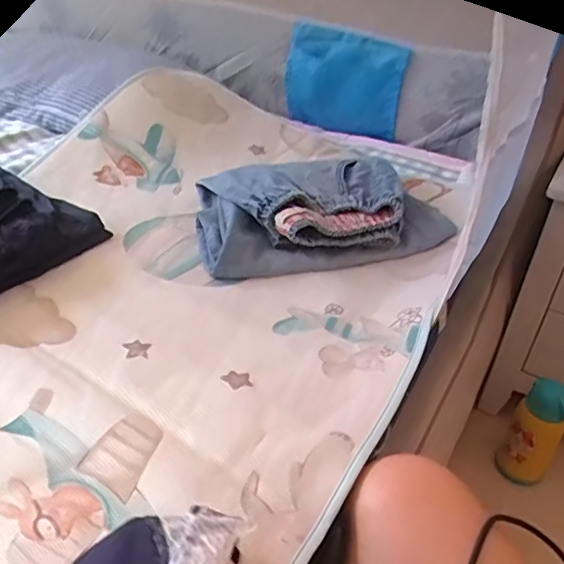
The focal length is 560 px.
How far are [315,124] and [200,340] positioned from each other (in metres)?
0.631

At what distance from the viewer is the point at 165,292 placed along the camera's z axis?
623 mm

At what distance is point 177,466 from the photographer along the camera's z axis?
1.488ft

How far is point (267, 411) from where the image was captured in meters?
0.506

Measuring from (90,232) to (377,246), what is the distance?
358 mm

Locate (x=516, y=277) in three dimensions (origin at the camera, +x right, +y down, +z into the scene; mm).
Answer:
(410, -7, 979)

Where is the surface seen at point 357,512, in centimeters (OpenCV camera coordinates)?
(6.1, 18.8, 45.6)

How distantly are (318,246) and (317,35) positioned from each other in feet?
1.537

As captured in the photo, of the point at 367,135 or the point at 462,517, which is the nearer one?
the point at 462,517

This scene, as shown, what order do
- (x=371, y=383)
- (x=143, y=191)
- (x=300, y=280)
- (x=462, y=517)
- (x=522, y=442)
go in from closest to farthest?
(x=462, y=517) < (x=371, y=383) < (x=300, y=280) < (x=143, y=191) < (x=522, y=442)

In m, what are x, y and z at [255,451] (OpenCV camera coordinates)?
(-0.022, 0.144, 0.476)

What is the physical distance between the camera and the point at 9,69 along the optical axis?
104.8cm

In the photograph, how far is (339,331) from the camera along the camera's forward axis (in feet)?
1.951

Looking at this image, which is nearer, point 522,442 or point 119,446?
point 119,446

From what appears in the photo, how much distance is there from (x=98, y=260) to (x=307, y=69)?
1.773 feet

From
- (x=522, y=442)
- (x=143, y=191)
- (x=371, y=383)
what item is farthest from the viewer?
(x=522, y=442)

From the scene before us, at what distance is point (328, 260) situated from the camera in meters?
0.678

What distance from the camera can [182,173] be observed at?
856 mm

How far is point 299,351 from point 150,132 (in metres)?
0.504

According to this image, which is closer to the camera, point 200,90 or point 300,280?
point 300,280

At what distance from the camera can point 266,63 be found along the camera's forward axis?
40.53 inches

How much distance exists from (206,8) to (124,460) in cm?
86.0

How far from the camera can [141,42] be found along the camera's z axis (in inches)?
45.67
